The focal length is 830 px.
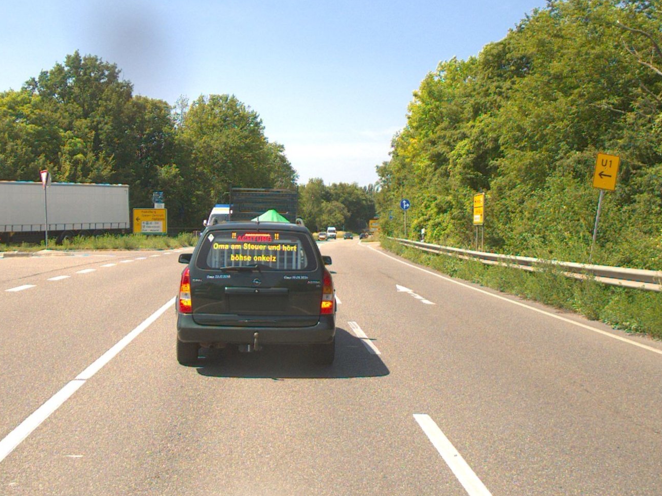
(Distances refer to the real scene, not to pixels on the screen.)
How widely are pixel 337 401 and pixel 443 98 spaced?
4871cm

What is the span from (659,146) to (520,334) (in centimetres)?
1315

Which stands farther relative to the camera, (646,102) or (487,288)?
(646,102)

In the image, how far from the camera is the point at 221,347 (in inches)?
323

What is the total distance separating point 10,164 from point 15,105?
8993 millimetres

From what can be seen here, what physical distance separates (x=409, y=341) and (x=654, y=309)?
3.52m

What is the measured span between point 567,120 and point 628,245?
7.68 meters

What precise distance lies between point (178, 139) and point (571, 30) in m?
57.6

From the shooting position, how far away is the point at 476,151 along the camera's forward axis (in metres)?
38.6

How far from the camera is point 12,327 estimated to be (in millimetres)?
10900

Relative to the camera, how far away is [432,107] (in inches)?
2133

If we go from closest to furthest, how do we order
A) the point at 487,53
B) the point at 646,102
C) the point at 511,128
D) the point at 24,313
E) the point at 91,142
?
the point at 24,313 → the point at 646,102 → the point at 511,128 → the point at 487,53 → the point at 91,142

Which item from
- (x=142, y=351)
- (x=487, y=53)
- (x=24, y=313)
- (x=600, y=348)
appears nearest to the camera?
(x=142, y=351)

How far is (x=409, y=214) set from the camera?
5305 cm

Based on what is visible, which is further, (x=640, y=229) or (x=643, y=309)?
(x=640, y=229)

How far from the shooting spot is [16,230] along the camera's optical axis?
48.4 meters

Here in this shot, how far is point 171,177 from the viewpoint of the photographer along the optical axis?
76600 mm

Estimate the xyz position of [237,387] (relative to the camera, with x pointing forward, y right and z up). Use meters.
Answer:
(7.69, -0.87, -1.23)

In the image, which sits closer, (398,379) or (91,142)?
(398,379)

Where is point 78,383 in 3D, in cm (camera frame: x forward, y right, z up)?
(741, -228, -116)

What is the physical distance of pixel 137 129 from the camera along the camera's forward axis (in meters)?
72.4

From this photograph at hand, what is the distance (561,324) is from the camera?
12.7 metres

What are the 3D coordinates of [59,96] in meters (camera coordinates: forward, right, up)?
(69.26, -23.09, 12.29)
